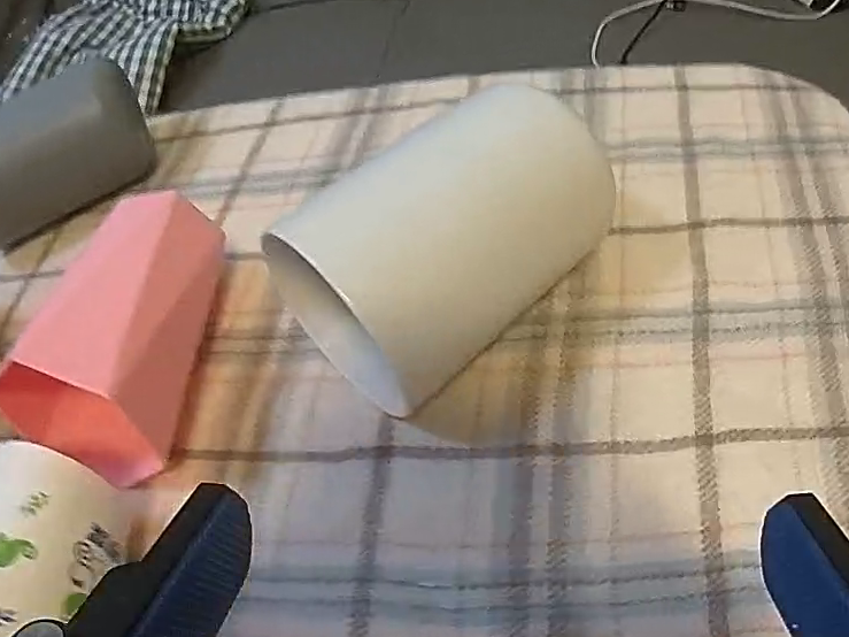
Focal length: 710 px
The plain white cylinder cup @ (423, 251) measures 6.4 centimeters across.
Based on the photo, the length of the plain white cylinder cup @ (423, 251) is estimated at 11.8 centimeters.
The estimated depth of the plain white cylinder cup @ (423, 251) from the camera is 18.9 centimeters.
